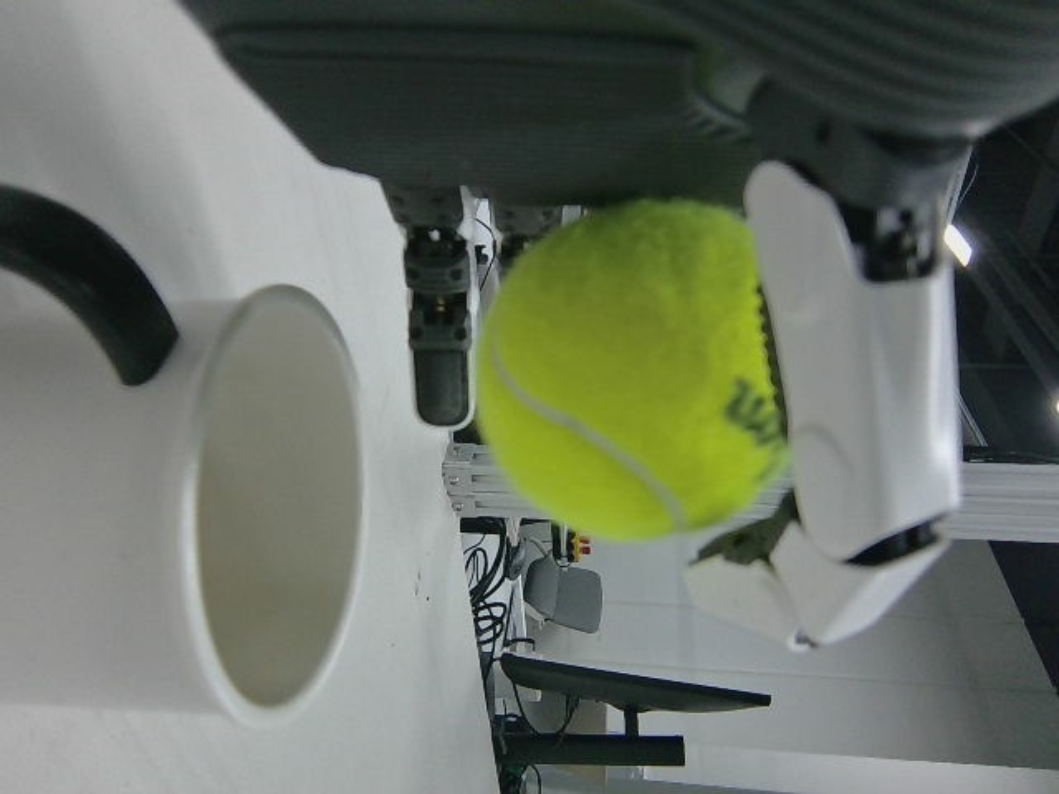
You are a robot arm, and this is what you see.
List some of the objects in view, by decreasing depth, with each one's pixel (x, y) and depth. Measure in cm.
- black monitor: [624, 692]; 95.9 cm
- white mug: [181, 507]; 13.6 cm

